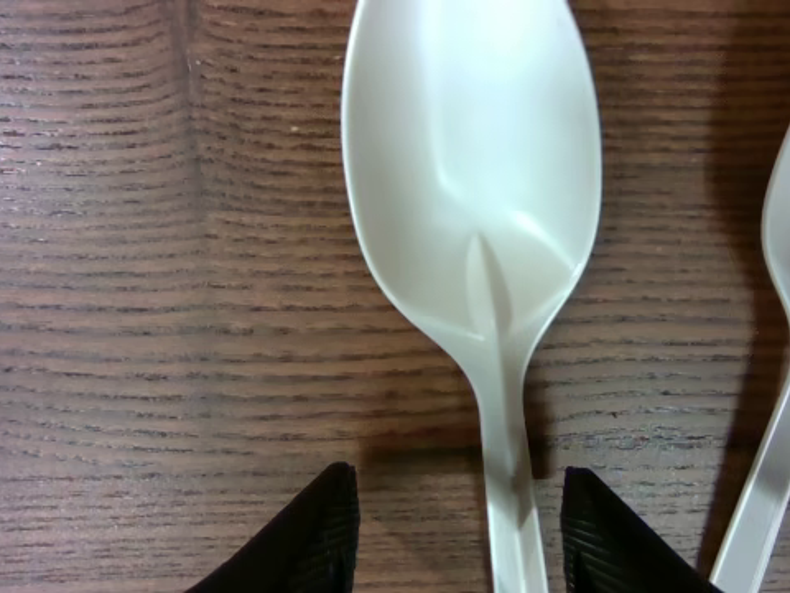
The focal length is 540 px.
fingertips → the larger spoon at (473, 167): 2.2 in
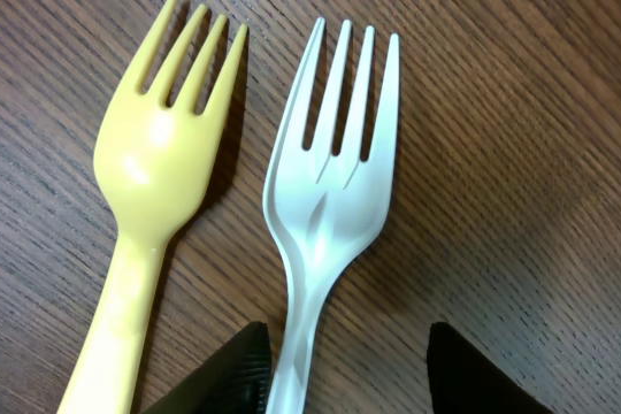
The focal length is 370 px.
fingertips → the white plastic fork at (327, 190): 1.5 in
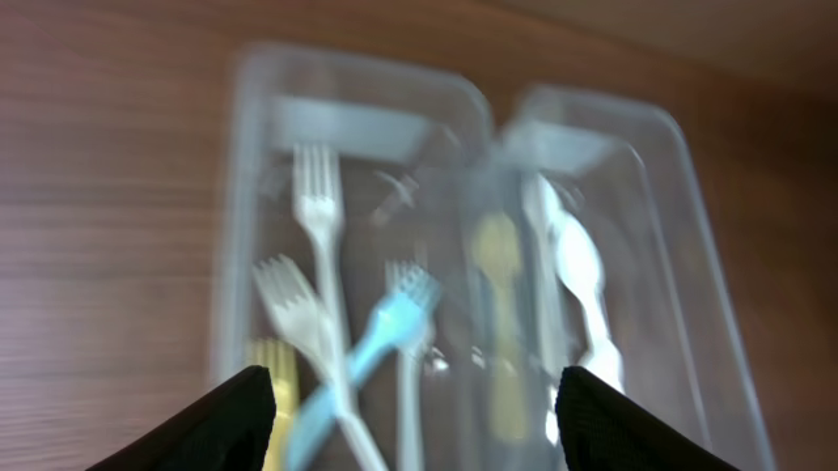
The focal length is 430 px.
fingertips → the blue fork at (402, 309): 7.8 in
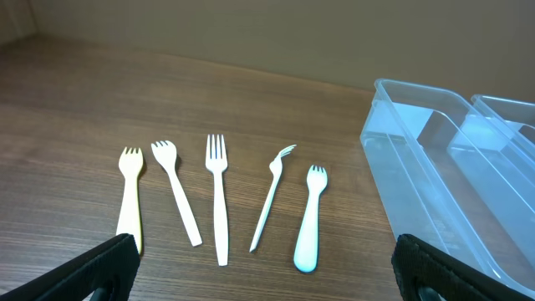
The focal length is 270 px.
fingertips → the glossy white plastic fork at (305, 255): 7.2 in
